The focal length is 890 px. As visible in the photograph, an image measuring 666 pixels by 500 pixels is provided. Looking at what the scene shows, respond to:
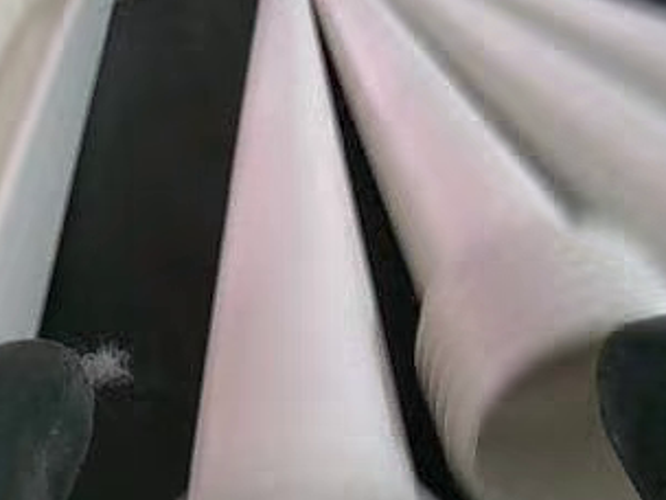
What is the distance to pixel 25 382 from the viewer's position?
0.271 feet

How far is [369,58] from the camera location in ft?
1.049

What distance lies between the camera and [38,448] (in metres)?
0.080

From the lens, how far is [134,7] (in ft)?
1.711

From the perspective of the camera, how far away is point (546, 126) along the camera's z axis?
0.880ft

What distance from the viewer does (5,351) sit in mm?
89
